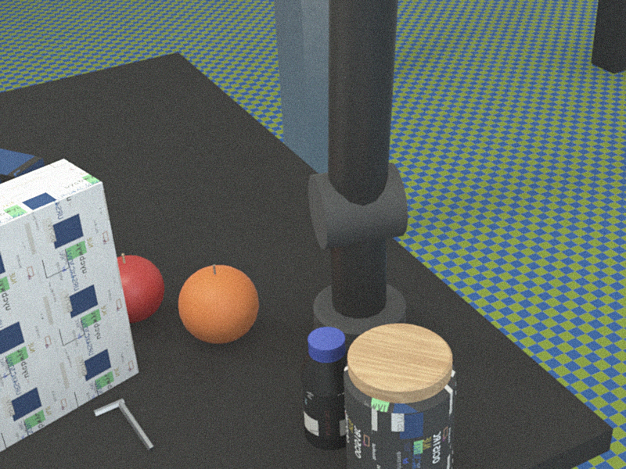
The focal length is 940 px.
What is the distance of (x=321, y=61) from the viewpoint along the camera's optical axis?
2157 millimetres

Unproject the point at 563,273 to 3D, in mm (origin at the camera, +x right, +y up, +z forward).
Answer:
(626, -99, 2353)

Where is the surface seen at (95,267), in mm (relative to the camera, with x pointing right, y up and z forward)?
(-187, -29, 809)

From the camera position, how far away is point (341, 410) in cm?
77.4

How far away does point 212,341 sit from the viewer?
90.0 centimetres

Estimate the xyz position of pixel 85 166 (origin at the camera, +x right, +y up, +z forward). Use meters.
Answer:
(-0.304, 0.091, 1.255)

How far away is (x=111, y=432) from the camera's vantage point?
2.709 feet

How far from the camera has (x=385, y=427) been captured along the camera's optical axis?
686 mm

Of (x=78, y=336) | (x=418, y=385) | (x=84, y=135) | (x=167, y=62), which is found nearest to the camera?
(x=418, y=385)

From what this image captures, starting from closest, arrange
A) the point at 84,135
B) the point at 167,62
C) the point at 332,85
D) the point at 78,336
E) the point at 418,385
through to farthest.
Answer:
the point at 418,385
the point at 332,85
the point at 78,336
the point at 84,135
the point at 167,62

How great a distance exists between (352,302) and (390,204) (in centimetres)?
11.2

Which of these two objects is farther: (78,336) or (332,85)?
(78,336)

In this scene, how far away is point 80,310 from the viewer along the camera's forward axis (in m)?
0.81

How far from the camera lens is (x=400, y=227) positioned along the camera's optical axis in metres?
0.84

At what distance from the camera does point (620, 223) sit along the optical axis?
8.331 feet

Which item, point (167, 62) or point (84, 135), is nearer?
point (84, 135)

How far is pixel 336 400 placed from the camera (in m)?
0.77

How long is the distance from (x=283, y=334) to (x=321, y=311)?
5.4cm

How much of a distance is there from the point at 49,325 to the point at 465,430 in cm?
36.7

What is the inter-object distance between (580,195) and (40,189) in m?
2.14

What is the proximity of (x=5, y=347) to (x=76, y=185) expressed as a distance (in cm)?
14.6

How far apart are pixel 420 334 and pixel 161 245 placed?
1.469 feet
